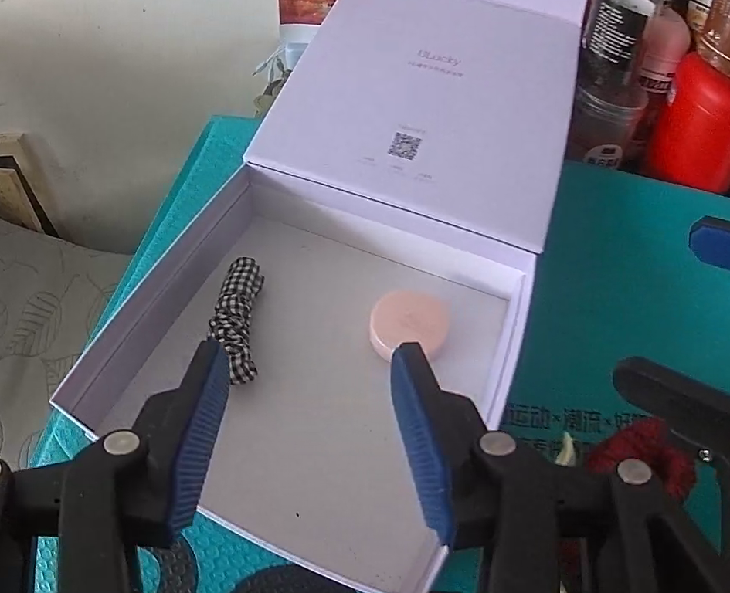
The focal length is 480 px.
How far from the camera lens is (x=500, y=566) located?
0.192ft

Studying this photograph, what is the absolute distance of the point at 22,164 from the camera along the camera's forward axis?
0.65 metres

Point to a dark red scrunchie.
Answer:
(646, 452)

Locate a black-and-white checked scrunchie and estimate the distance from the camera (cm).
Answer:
[235, 319], 29.6 cm

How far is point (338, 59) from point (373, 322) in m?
0.22

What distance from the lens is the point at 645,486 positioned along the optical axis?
0.230 feet

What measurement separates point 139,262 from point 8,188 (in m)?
0.57

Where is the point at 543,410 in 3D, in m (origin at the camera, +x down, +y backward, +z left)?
(0.079, -0.301, -0.121)

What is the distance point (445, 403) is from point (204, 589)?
0.22 metres

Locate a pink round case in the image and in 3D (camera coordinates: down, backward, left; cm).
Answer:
(407, 323), at (1.7, -30.8, -2.8)

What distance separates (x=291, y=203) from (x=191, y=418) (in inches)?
11.19

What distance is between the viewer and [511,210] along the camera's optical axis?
307 millimetres

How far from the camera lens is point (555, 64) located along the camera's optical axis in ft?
1.09

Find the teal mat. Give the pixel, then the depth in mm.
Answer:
(650, 268), 358 mm

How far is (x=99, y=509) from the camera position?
62mm

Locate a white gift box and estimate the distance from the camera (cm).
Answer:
(156, 296), 29.4 cm

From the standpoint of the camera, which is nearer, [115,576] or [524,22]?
[115,576]

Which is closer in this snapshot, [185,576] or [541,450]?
[185,576]

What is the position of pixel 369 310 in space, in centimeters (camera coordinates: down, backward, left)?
(1.0, -33.8, -0.3)

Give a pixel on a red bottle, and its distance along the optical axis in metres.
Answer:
(705, 127), 0.327 metres

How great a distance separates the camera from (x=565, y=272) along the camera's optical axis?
360 millimetres

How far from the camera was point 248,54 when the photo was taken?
51.7 centimetres

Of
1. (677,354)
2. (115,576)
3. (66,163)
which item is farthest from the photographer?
(66,163)
